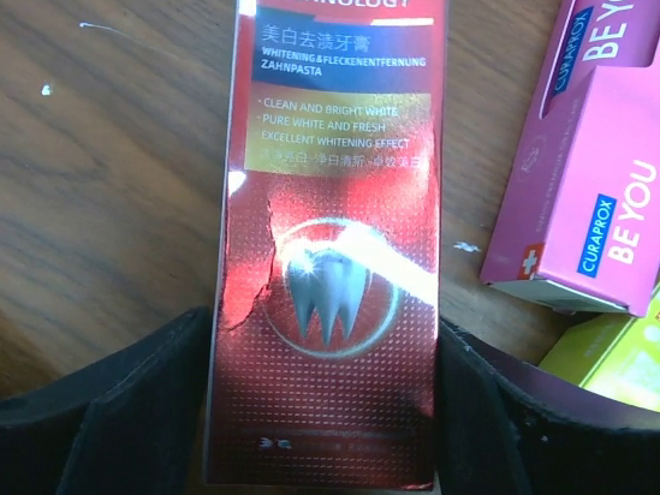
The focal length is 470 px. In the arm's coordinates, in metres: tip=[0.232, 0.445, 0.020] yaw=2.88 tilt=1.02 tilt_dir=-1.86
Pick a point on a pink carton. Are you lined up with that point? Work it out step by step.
Pink carton: pixel (588, 206)
Spot straight below the gripper: (309, 317)
Gap right in the image: about 0.073 m
Gap up in the image: about 0.028 m
Image right, in the arm's axes = (cos(yaw), sin(yaw)) = (cos(2.88), sin(2.88)) = (-0.966, 0.259)
Image up, in the arm's axes = (-sin(yaw), cos(yaw)) = (-0.259, -0.966)
Move = gap right * image right + gap up * image up = 0.073 * (-0.966, 0.259) + 0.028 * (-0.259, -0.966) = (-0.078, -0.008) m
Goal = tip + move = (0.232, 0.445) + (-0.078, -0.008) = (0.154, 0.437) m
Length of the move = sqrt((-0.078)^2 + (-0.008)^2) = 0.078 m
Lined up (within 0.02 m)? 0.078 >= 0.02, so no
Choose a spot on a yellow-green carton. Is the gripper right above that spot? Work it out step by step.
Yellow-green carton: pixel (631, 361)
Spot straight below the gripper: (309, 317)
Gap right in the image: about 0.084 m
Gap up in the image: about -0.013 m
Image right, in the arm's axes = (cos(yaw), sin(yaw)) = (cos(2.88), sin(2.88)) = (-0.966, 0.259)
Image up, in the arm's axes = (-sin(yaw), cos(yaw)) = (-0.259, -0.966)
Move = gap right * image right + gap up * image up = 0.084 * (-0.966, 0.259) + (-0.013) * (-0.259, -0.966) = (-0.078, 0.034) m
Goal = tip + move = (0.232, 0.445) + (-0.078, 0.034) = (0.154, 0.479) m
Length of the move = sqrt((-0.078)^2 + 0.034^2) = 0.085 m
Lined up (within 0.02 m)? 0.085 >= 0.02, so no
